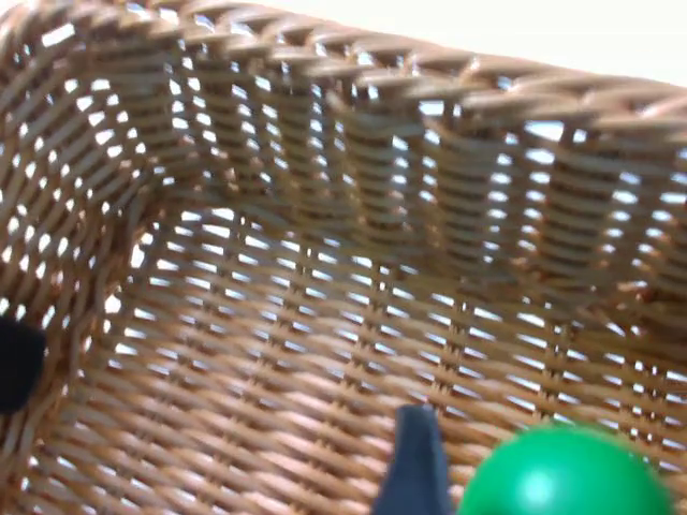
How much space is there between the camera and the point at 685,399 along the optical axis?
18.0 cm

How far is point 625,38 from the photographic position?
1.041 ft

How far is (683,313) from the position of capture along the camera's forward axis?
183 mm

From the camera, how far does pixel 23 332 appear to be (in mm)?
175

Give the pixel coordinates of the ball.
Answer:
(564,476)

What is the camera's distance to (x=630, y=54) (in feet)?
1.027

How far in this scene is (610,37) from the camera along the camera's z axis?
0.319 m

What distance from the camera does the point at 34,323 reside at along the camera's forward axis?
0.184m

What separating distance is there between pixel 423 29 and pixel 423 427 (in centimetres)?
28.0

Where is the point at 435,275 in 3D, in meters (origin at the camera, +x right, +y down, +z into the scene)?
(0.029, 0.000, 0.205)

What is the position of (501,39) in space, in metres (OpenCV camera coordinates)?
(0.080, -0.119, 0.329)

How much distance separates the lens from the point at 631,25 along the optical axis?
320mm
